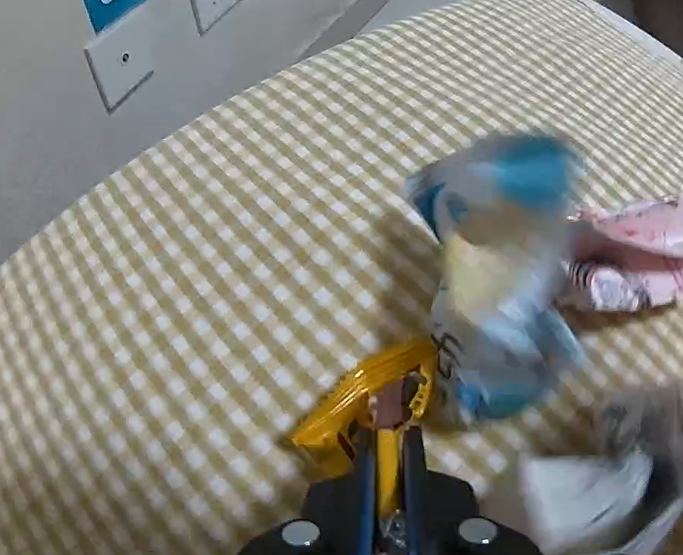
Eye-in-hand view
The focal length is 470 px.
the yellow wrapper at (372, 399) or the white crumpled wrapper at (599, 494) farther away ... The yellow wrapper
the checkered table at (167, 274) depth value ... 179 mm
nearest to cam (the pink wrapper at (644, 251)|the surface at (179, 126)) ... The pink wrapper at (644, 251)
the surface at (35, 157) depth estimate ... 392 mm
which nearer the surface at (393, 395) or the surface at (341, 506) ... The surface at (341, 506)
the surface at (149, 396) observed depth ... 154 mm
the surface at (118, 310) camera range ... 172 mm
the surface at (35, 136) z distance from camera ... 382 mm
